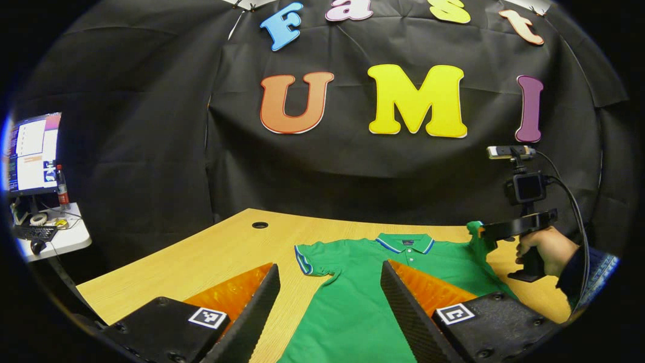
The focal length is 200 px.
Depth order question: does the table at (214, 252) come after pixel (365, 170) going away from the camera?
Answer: Nope
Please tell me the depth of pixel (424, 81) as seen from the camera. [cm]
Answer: Approx. 45.9 cm
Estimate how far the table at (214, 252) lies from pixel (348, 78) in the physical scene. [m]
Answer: Approx. 0.695 m
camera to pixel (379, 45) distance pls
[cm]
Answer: Approx. 46.9 cm
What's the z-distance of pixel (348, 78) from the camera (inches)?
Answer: Approx. 22.0 in
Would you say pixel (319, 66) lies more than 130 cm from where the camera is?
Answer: Nope
